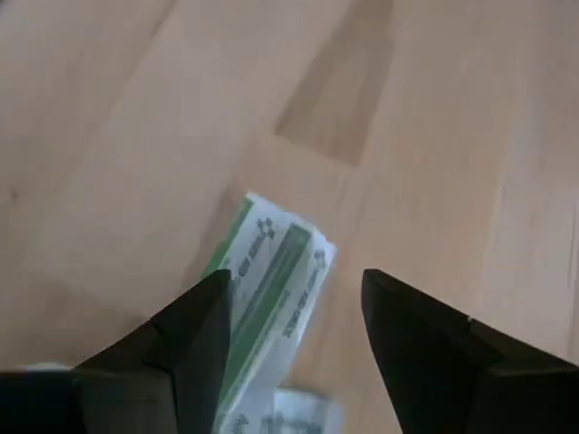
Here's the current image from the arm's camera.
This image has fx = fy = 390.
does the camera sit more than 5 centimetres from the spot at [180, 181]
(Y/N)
Y
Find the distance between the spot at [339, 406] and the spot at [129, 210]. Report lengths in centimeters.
8.6 centimetres
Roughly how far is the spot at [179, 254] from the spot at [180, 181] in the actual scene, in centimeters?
2.4 centimetres
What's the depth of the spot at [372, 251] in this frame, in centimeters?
13.2 centimetres
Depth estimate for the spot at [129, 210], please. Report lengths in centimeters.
11.9 centimetres
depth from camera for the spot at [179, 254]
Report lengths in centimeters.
11.8 centimetres
